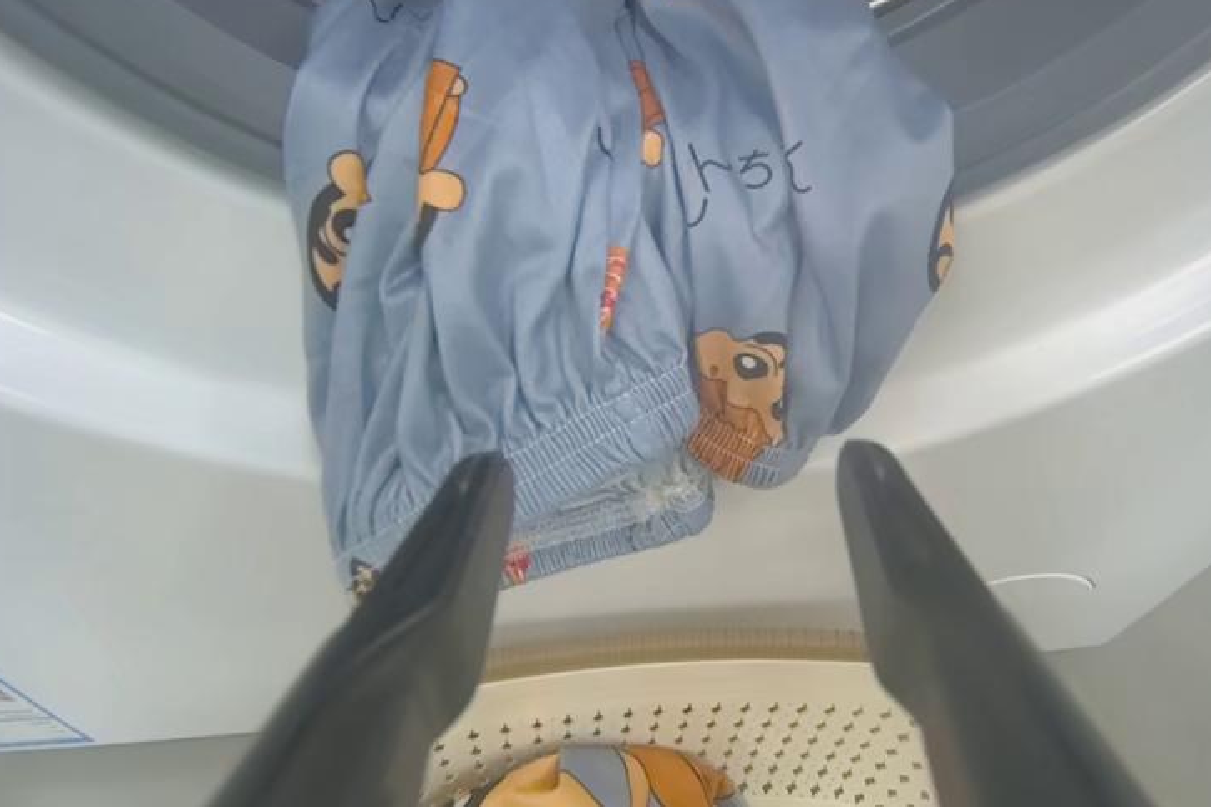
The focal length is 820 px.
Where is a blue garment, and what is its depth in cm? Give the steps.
Pixel: (622, 137)
Opposite edges: (306, 245), (950, 171)
Apparent size = √((950 − 306)² + (245 − 171)²) = 648 px
Real size ≈ 13.3 cm
Distance from the camera = focal length × real size / apparent size = 820 × 13.3 / 648 = 16.8 cm
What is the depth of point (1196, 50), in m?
0.18
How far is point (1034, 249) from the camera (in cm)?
21.9
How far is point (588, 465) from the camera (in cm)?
16.6
